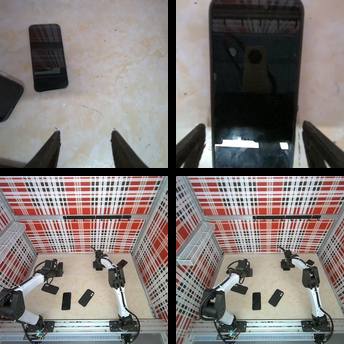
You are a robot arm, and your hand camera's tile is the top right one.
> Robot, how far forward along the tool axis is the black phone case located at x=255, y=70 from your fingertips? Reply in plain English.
Projected onto the approach axis, the distance from the fingertips to the black phone case located at x=255, y=70 comes to 19 mm.
